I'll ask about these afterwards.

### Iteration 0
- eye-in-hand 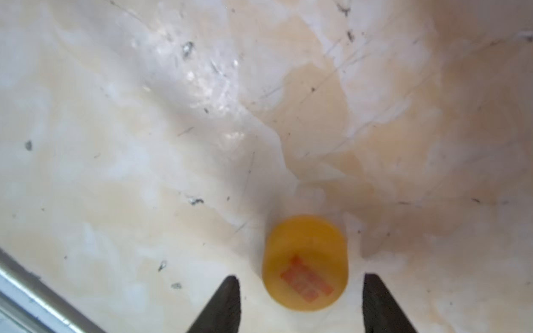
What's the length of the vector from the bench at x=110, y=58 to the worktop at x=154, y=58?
13 mm

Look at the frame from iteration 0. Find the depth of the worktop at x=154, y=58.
87 mm

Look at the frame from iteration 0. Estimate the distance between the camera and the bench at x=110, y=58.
89 mm


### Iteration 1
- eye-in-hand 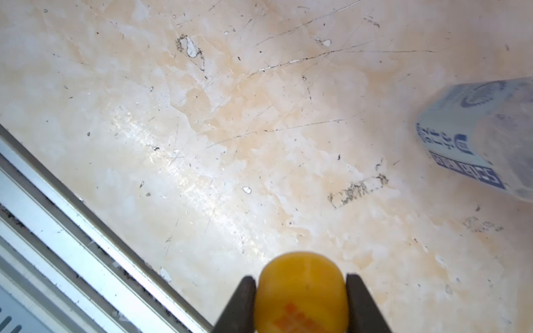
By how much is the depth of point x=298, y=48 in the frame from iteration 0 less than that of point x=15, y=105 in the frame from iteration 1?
185 mm

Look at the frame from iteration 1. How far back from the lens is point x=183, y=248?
277 mm

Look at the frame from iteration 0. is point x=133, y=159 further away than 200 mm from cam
no

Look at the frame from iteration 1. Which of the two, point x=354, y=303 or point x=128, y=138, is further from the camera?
point x=128, y=138

